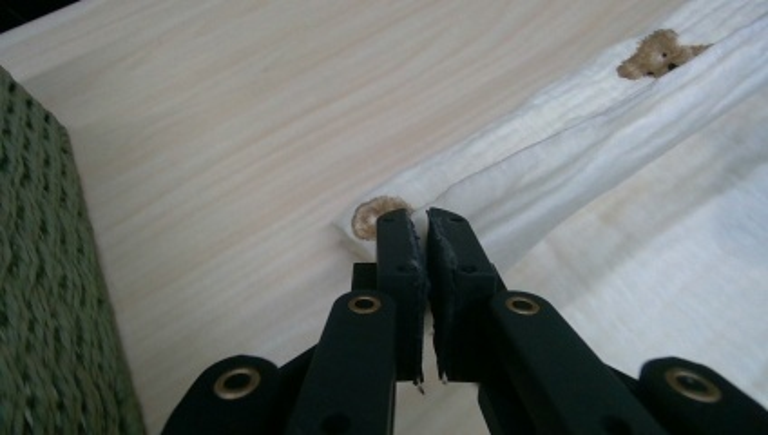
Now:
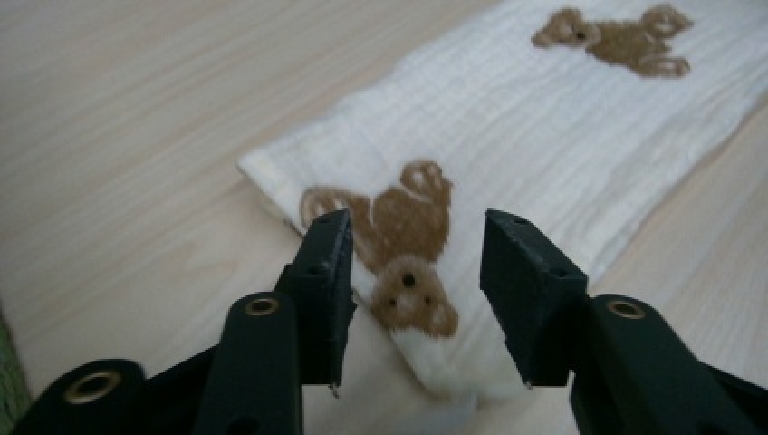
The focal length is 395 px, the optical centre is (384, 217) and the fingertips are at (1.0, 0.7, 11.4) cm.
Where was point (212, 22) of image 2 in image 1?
[330, 71]
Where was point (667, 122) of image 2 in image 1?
out of view
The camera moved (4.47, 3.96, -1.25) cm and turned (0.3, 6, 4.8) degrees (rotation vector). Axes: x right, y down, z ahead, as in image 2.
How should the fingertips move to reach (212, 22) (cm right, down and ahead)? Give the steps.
Match in image 1: (330, 71)
Lens distortion: small
With the camera's turn undone = (330, 71) rotated by (-0.3, -6, -4.8) degrees = (275, 77)
Shift in x = 275 - 212 = 63 px
Pixels from centre = 275 - 384 = -109 px
Depth = (focal length × move right - pixels from centre × move ahead) / shift = (395 × 4.47 - (-109) × (-1.25)) / 63 = (1765.65 - 136.25) / 63 = 1629.4 / 63 = 25.9 cm
Right of the camera ≈ -11.4 cm
Down from the camera ≈ -12.9 cm
From the fingertips = (right, down, depth) - fingertips = (-11.4, -12.9, 25.9) - (1.0, 0.7, 11.4) = (-12.4, -13.6, 14.5) cm
Is that point where the fingertips would close? no
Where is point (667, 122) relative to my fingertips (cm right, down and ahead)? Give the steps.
Match in image 1: out of view, so can't triangulate
Estimated depth ≈ 19.2 cm
Right of the camera ≈ 13.9 cm
Down from the camera ≈ -4.7 cm
From the fingertips = (right, down, depth) - fingertips = (13.9, -4.7, 19.2) - (1.0, 0.7, 11.4) = (12.9, -5.4, 7.8) cm
Is that point where the fingertips would close? no
